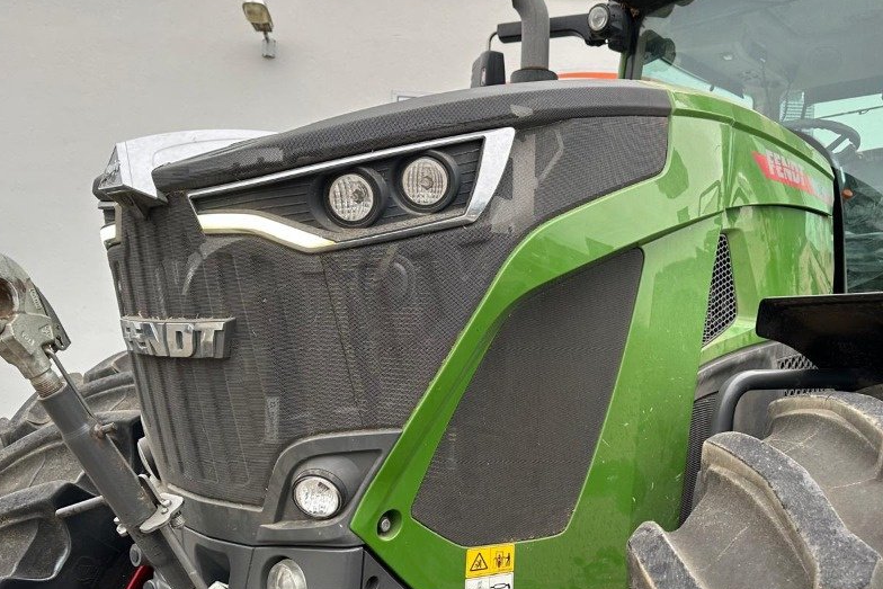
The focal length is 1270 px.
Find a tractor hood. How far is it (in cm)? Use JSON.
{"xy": [331, 284], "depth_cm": 277.5}
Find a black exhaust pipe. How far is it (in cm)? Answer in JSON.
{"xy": [532, 32], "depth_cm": 327.3}
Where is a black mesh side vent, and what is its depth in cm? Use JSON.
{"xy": [533, 413], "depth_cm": 294.4}
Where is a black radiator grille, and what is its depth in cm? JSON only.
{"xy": [336, 310], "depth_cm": 278.5}
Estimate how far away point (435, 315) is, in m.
2.771
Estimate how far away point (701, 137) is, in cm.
315.4
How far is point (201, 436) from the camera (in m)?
3.003
